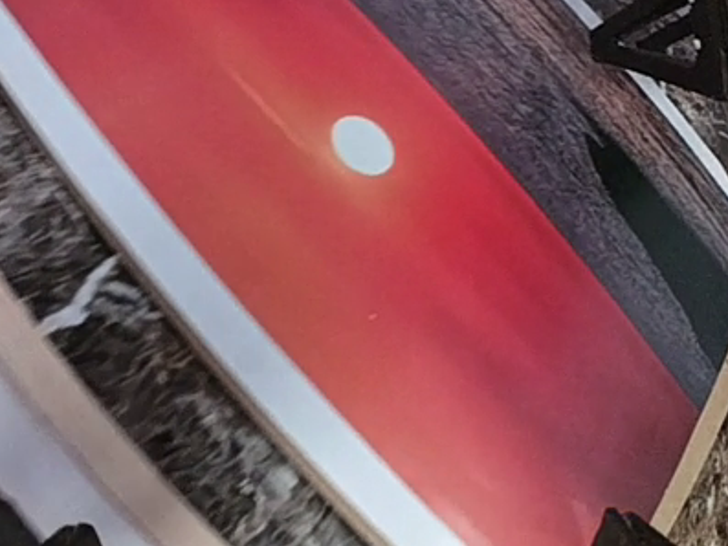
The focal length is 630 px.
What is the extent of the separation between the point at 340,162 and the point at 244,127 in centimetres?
3.8

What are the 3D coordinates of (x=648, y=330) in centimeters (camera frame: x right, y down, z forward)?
(13.2, 2.8, 27.2)

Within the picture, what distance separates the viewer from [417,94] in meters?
0.259

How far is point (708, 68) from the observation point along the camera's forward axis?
0.236 meters

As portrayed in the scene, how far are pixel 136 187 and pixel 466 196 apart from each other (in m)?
0.129

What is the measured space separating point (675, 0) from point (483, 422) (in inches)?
8.03

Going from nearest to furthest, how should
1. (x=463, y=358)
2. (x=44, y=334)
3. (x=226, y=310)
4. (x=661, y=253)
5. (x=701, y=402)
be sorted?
(x=44, y=334) → (x=226, y=310) → (x=463, y=358) → (x=701, y=402) → (x=661, y=253)

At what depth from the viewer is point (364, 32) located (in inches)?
10.21

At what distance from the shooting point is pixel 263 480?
189mm

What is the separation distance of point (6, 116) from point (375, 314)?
147 millimetres

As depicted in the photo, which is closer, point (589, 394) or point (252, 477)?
point (252, 477)

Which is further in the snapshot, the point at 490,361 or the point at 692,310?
the point at 692,310

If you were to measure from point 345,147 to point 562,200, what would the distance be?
0.345ft

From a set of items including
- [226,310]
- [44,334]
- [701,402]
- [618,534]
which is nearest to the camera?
[618,534]

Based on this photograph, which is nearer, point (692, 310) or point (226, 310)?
point (226, 310)

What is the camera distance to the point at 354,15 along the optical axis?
10.25 inches

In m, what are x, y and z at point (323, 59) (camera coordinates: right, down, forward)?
(-0.016, -0.086, 0.245)

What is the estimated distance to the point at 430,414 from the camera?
214 millimetres

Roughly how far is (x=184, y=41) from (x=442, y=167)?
0.114 m

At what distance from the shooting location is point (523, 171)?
270 millimetres

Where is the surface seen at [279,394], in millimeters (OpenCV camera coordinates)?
(-26, 39, 195)

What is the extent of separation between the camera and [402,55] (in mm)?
263

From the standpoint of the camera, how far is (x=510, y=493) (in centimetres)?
21.7
